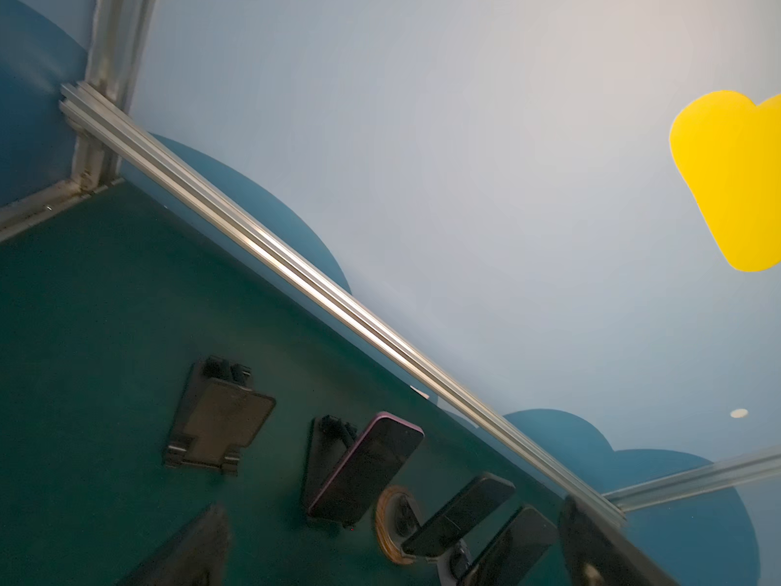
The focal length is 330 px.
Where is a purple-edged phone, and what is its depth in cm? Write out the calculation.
Pixel: (366, 469)
Edges: (327, 519), (403, 420)
Apparent span = sqrt((403 - 327)^2 + (519 - 420)^2) = 125 px
Actual span: about 14.5 cm
Depth = focal length * actual span / apparent span = 330 * 14.5 / 125 = 38.3 cm
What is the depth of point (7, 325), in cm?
29.2
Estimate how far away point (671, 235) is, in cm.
42.0
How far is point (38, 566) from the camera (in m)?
0.24
